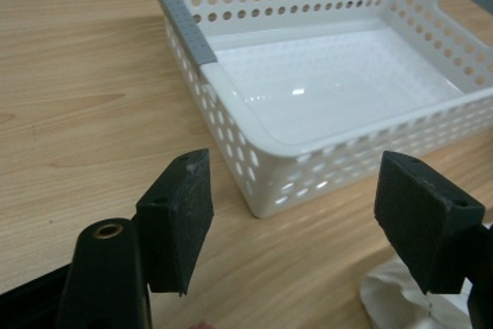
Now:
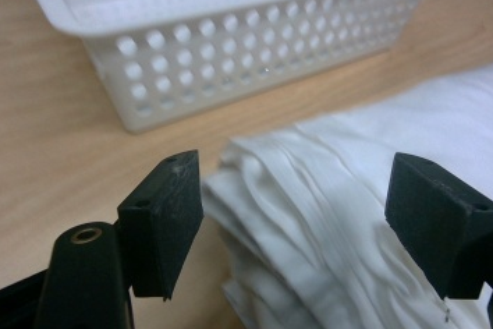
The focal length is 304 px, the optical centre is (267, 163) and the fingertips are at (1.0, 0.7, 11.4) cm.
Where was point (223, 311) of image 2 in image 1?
out of view
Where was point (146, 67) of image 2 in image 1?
[307, 170]
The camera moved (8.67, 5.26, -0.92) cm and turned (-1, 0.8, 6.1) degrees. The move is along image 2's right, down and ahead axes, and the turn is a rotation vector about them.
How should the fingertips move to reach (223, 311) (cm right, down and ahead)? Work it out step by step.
In image 1: out of view, so can't triangulate
Depth ~ 15.1 cm
Right of the camera = (x - centre x) * depth / focal length = (223 - 267) * 15.1 / 304 = -2.2 cm
Down from the camera = (y - centre y) * depth / focal length = (311 - 163) * 15.1 / 304 = 7.4 cm
From the fingertips = (right, down, depth) - fingertips = (-2.2, 7.4, 15.1) - (1.0, 0.7, 11.4) = (-3.2, 6.7, 3.7) cm
Would the fingertips close on that exact spot? no
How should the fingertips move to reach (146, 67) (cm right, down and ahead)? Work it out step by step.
In image 1: (307, 170)
Lens distortion: small
Without the rotation = (307, 170) rotated by (1, -0.8, -6.1) degrees = (303, 161)
Parallax in x = 303 - 146 = 157 px
Pixels from centre = 303 - 267 = 36 px
Depth = (focal length * move right - pixels from centre * move ahead) / parallax = (304 * 8.67 - 36 * (-0.92)) / 157 = (2635.68 - (-33.12)) / 157 = 2668.8 / 157 = 17.0 cm
Right of the camera = (x - centre x) * depth / focal length = (146 - 267) * 17.0 / 304 = -6.8 cm
Down from the camera = (y - centre y) * depth / focal length = (67 - 163) * 17.0 / 304 = -5.4 cm
From the fingertips = (right, down, depth) - fingertips = (-6.8, -5.4, 17.0) - (1.0, 0.7, 11.4) = (-7.8, -6.1, 5.6) cm
Would the fingertips close on that exact spot? no
